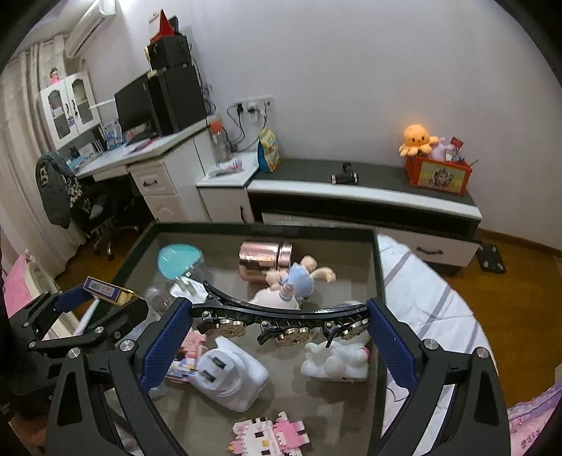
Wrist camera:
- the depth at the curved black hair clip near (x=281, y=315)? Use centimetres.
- 10.0 centimetres.
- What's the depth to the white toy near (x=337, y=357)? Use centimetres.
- 12.4 centimetres.
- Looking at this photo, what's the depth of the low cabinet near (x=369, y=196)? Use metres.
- 0.852 metres.
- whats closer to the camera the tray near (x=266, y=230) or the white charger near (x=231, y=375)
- The white charger.
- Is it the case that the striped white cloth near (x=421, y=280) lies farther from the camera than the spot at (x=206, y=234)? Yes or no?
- No.
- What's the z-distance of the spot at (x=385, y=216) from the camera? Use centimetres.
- 87.4 centimetres.
